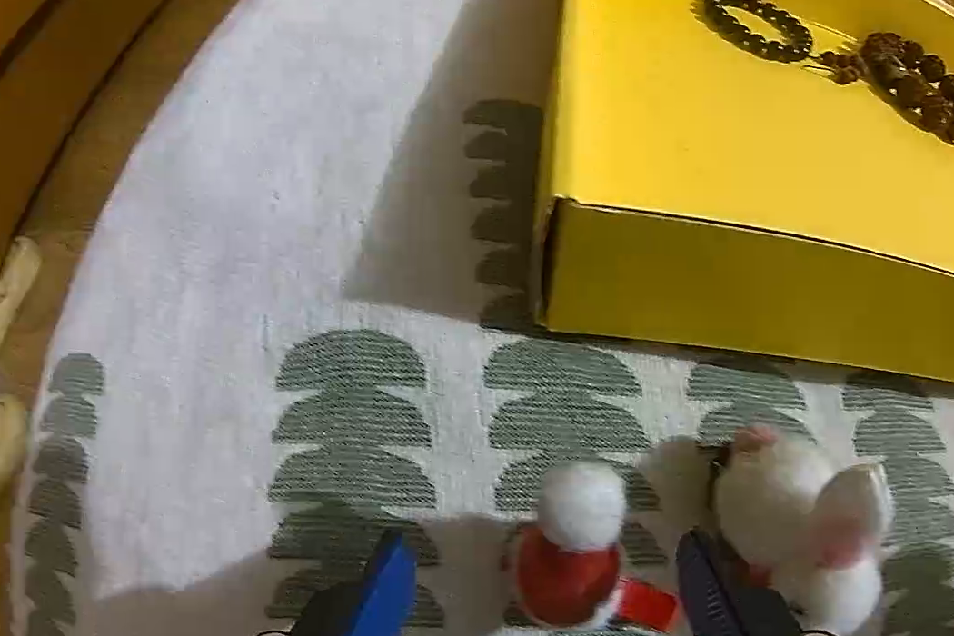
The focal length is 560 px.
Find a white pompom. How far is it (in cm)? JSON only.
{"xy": [581, 501], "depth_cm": 8.6}
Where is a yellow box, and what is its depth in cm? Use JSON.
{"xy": [722, 197], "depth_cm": 19.1}
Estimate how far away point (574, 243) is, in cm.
12.6
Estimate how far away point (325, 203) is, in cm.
17.5
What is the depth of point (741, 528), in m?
0.139
